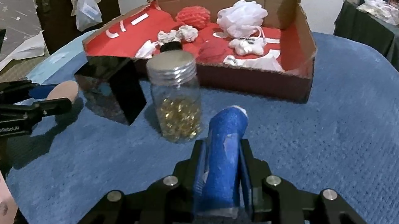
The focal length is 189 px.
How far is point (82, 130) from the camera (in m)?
0.18
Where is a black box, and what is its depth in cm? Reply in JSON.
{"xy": [112, 90], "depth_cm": 16.0}
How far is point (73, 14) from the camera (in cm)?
95.5
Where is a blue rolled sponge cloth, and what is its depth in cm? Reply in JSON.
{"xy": [222, 161], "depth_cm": 10.0}
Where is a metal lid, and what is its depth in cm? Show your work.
Location: (171, 64)
Opposite edges: (147, 72), (195, 63)
Span in the image = √((195 − 147)² + (72 − 63)²) = 49 px
Actual span ≈ 3.8 cm
Depth = focal length × actual span / span in the image = 189 × 3.8 / 49 = 14.7 cm
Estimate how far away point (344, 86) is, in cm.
23.6
